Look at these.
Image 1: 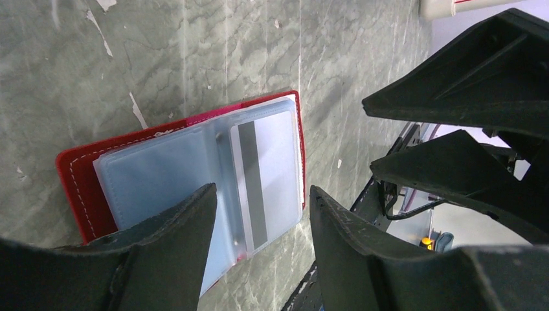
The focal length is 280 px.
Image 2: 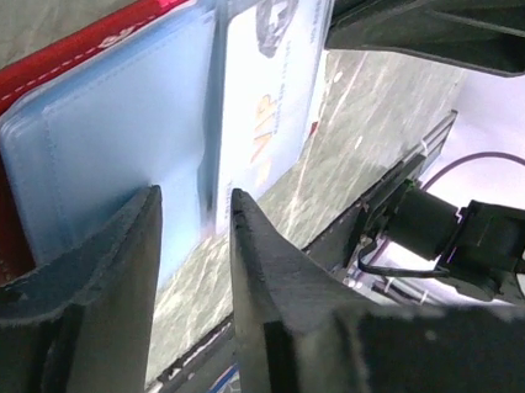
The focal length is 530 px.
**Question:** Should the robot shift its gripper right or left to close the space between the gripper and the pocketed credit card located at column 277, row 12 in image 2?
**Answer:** right

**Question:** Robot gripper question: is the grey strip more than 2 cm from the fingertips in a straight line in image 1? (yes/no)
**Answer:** yes

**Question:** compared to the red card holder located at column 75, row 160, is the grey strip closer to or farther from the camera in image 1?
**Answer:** farther

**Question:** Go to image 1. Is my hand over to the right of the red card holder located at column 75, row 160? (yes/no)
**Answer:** yes

